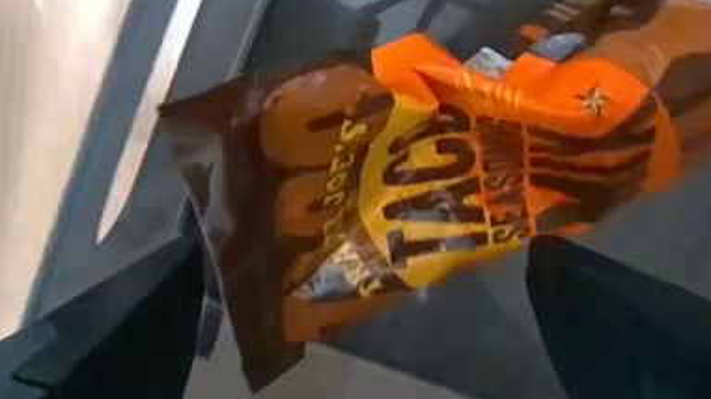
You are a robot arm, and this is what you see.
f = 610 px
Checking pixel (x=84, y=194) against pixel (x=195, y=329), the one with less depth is pixel (x=195, y=329).
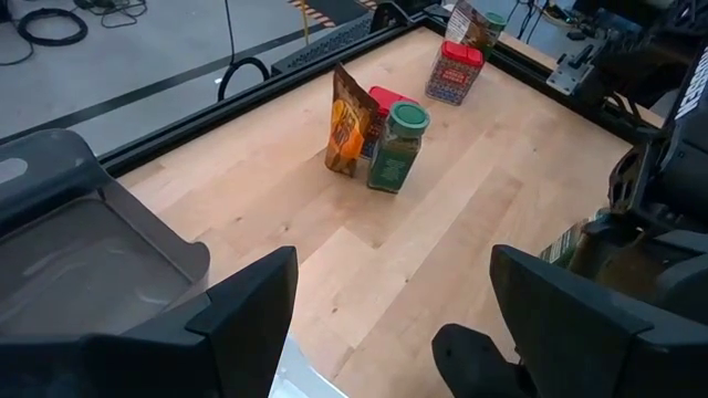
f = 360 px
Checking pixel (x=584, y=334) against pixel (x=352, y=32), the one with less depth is pixel (x=584, y=334).
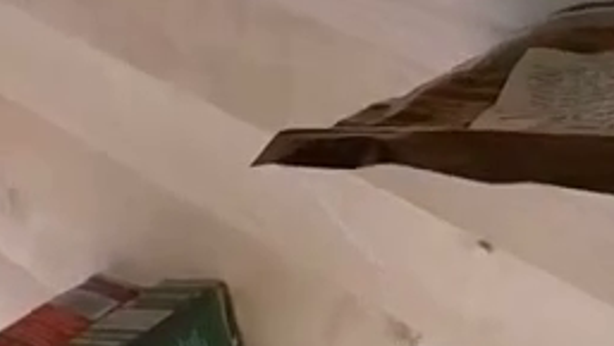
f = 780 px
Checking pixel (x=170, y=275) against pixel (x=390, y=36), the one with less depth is pixel (x=390, y=36).
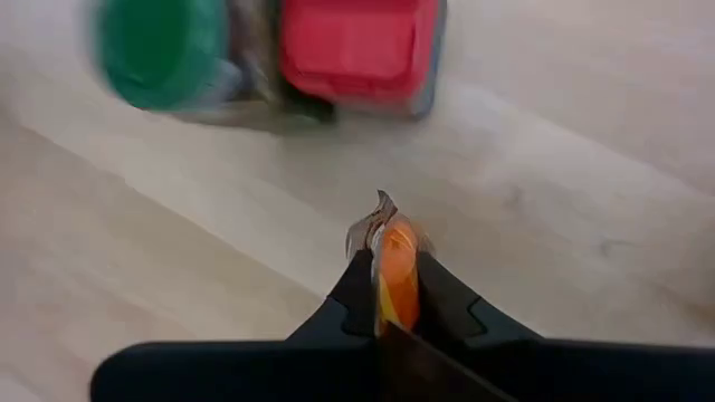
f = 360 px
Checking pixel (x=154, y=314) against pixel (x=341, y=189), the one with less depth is pixel (x=341, y=189).
